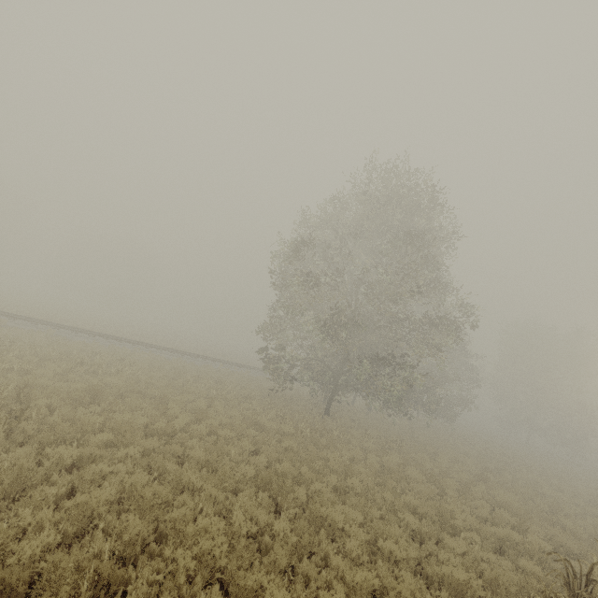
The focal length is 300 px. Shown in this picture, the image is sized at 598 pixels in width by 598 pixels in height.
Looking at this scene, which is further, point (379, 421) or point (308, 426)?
point (379, 421)

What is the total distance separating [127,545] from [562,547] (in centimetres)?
1355

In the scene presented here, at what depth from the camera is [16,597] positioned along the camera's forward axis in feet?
13.2

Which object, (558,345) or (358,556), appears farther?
(558,345)

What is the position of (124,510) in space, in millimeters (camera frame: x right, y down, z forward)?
(-3565, 4330, 6117)

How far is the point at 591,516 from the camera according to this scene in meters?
15.6

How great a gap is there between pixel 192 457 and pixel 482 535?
30.5ft

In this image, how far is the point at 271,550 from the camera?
5.99 m

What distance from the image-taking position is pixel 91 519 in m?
5.41

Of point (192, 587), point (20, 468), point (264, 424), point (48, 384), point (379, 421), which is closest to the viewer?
point (192, 587)

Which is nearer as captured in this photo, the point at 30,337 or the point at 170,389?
the point at 170,389

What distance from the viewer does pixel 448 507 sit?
10.2m

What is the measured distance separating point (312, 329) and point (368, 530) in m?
11.9

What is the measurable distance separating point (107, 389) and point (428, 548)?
12.7 metres

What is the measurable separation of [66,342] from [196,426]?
44.1 ft

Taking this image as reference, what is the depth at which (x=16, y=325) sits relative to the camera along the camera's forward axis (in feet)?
66.2

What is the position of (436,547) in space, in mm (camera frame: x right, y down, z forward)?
(3650, 6569, 7918)

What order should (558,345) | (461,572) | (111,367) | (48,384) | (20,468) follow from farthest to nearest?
(558,345) → (111,367) → (48,384) → (461,572) → (20,468)

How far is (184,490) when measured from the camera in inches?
304

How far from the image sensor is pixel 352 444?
1585 centimetres

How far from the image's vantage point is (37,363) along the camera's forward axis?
44.0 feet

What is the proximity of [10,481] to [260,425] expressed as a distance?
9692mm
